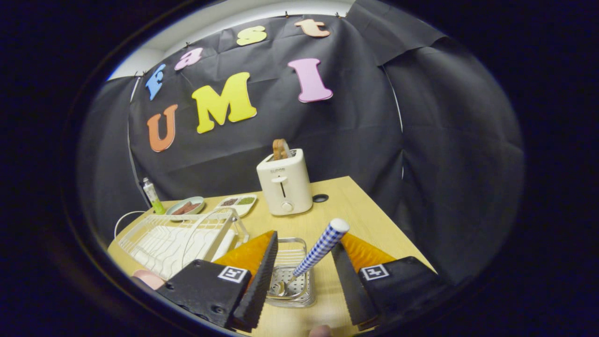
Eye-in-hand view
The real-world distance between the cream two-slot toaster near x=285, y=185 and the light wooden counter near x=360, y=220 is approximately 7.9 inches.
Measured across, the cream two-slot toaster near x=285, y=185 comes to 4.8 inches.
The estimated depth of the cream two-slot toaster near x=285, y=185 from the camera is 14.1 inches.
